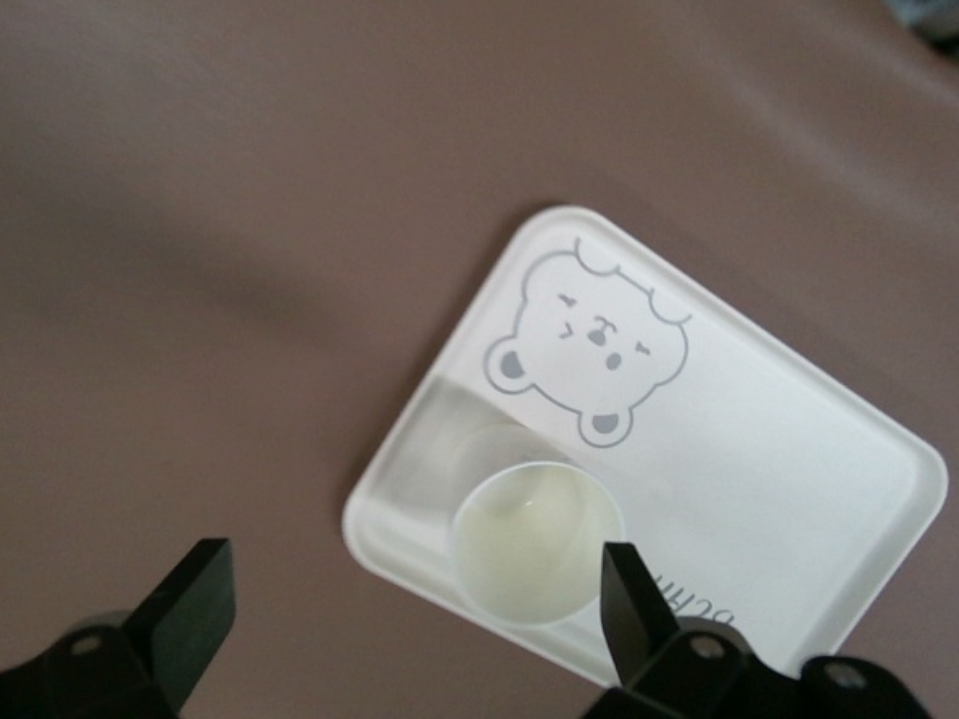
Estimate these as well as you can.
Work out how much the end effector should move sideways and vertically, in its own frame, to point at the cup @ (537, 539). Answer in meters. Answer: right 0.054, then down 0.061
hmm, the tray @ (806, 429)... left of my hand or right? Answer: right
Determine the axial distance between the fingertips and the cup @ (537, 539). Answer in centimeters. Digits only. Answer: 16.8
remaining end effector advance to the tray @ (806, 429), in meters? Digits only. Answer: 0.202
